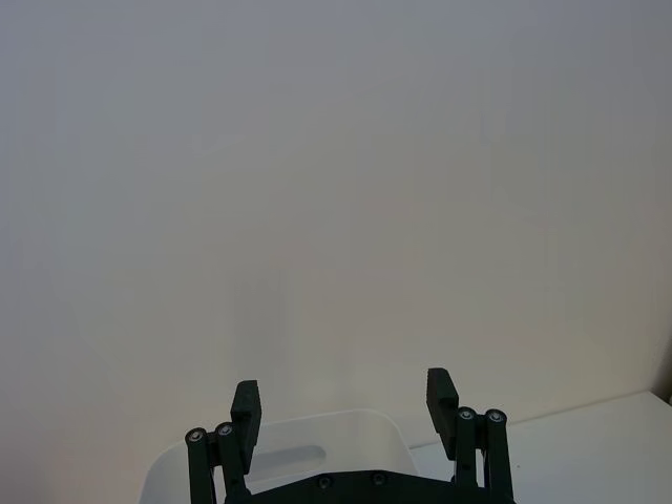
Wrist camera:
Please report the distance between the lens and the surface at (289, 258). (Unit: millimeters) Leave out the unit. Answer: 330
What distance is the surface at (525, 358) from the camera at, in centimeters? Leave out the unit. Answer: 43.4
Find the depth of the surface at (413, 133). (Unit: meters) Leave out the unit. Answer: 0.313
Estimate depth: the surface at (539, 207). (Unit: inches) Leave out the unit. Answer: 14.4
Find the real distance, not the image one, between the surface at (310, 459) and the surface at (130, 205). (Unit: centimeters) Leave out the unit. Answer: 26.0
